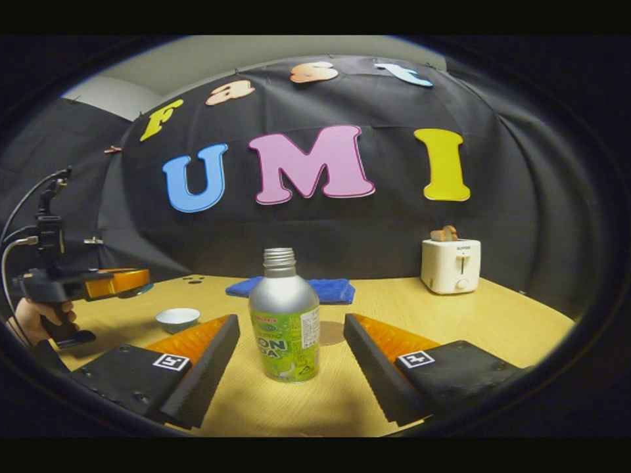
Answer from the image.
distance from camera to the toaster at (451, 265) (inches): 16.0
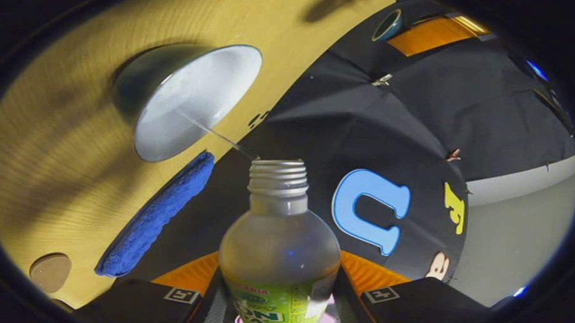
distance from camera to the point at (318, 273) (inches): 3.3
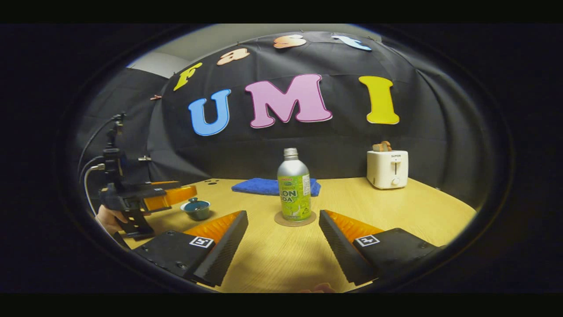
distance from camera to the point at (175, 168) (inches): 29.1
